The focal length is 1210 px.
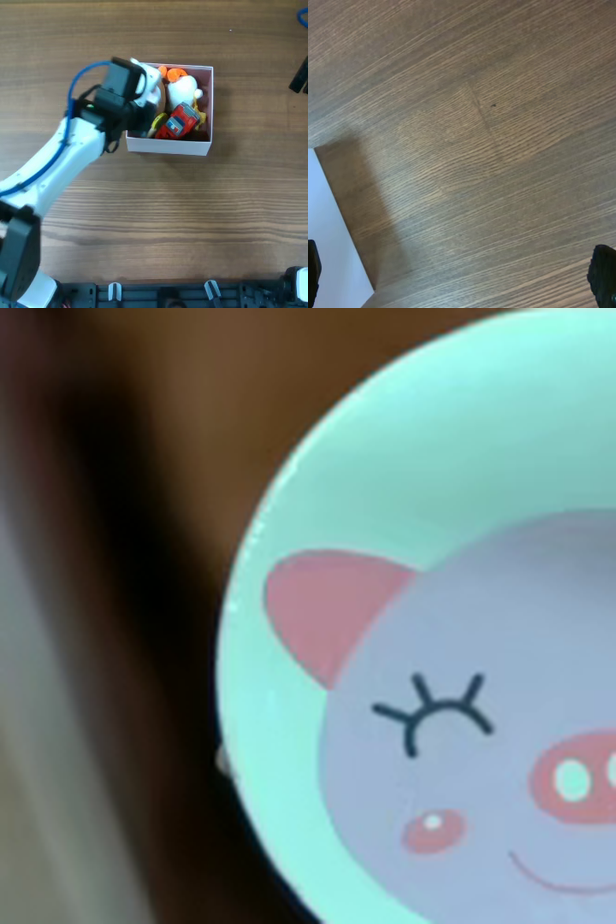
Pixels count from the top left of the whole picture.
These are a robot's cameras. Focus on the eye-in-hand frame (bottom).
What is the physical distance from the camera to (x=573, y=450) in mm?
79

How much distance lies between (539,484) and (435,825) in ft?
0.080

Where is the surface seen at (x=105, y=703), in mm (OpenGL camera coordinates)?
(-21, -10, -140)

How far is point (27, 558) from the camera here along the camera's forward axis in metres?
0.137

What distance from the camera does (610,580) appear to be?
0.079 metres

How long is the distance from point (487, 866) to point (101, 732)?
0.062 m

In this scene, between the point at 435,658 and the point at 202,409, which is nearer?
the point at 435,658

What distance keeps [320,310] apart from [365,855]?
77mm

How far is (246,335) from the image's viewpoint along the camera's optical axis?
0.146 m

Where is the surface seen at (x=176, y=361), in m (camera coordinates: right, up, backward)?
(-0.015, 0.030, -0.153)

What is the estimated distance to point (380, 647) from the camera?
83 mm

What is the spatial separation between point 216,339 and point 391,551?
0.074 m

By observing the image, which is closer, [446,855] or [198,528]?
[446,855]

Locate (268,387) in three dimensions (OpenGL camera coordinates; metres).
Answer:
(-0.004, 0.026, -0.143)

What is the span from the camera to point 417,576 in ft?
0.268

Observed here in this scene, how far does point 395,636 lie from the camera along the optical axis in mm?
82

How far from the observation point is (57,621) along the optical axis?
0.137 meters

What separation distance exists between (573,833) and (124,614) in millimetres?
86

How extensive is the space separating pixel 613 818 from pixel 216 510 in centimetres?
7.6

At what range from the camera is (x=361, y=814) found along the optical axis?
84 millimetres
